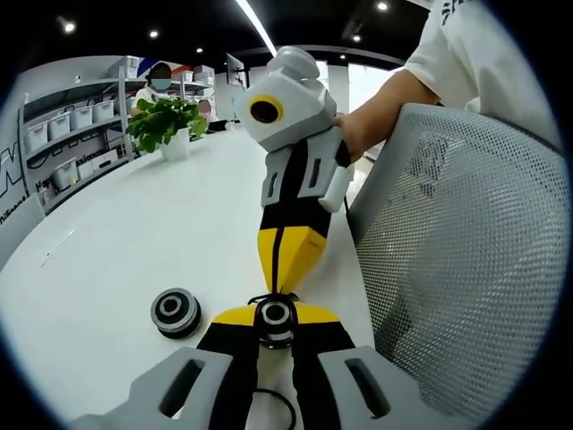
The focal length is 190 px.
**Question:** Compare the depth of the wheel seen at (275, 318) and the potted plant seen at (165, 120). Which is farther?
**Answer:** The potted plant

**Question:** the depth at the point at (403, 296) (cm)?
**Answer:** 13 cm

**Question:** Tell me how far it is between the wheel seen at (275, 318) and the potted plant seen at (165, 120). (Unit: cm)
**Answer:** 79 cm

**Question:** What is the depth value of the point at (196, 319) (cm)?
**Answer:** 12 cm

**Question:** Which of the point at (375, 126) and the point at (320, 292) is at the front, depth-wise?
**Answer:** The point at (320, 292)

**Question:** Distance of the point at (196, 319) relative to the point at (320, 292) (cm)?
**Answer:** 11 cm

**Question:** please estimate depth for the point at (358, 289)
(Unit: cm)
**Answer:** 15 cm

